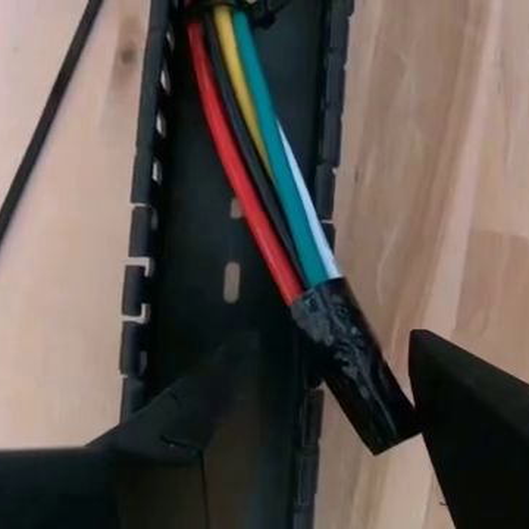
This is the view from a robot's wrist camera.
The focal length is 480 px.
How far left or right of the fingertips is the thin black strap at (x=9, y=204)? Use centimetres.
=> Left 10.4 cm.
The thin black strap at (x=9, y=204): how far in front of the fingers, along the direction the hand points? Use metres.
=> Roughly 0.056 m.
